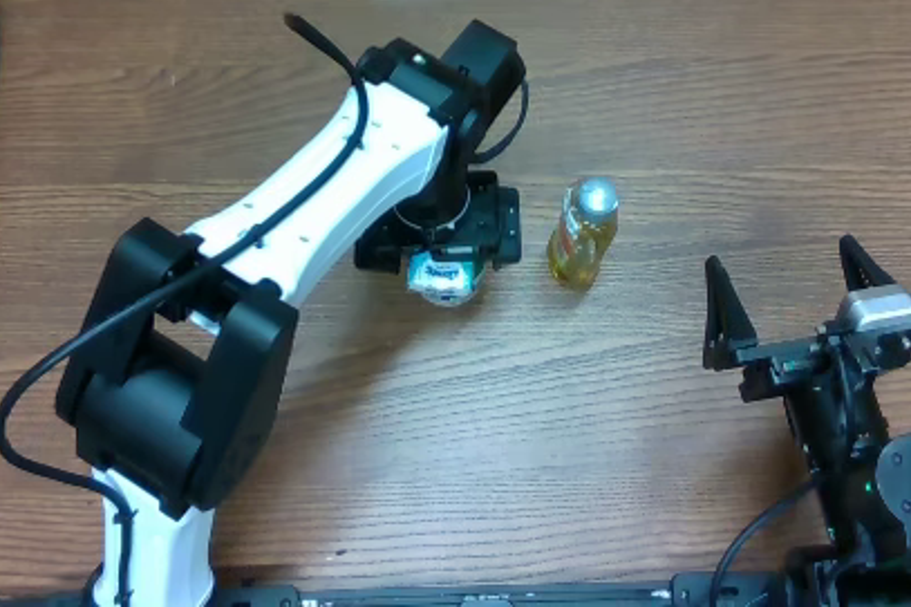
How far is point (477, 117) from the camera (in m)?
0.63
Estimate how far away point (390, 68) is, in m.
0.62
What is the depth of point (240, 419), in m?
0.47
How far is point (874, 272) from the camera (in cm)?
72.0
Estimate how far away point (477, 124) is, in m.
0.64
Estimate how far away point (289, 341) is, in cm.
48.0
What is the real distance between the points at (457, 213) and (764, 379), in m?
0.24
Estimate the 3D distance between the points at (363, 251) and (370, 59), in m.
0.23
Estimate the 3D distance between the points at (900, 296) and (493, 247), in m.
0.29
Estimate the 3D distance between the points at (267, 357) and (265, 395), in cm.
4.0
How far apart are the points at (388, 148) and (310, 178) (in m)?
0.06
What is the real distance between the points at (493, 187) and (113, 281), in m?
0.37
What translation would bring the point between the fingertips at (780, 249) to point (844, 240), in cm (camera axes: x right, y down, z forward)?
4.8, -0.7, 0.0
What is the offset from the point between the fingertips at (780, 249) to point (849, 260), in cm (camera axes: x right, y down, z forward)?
5.1, 0.8, 0.0
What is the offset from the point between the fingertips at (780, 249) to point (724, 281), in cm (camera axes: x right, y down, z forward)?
-4.8, 2.1, -2.4
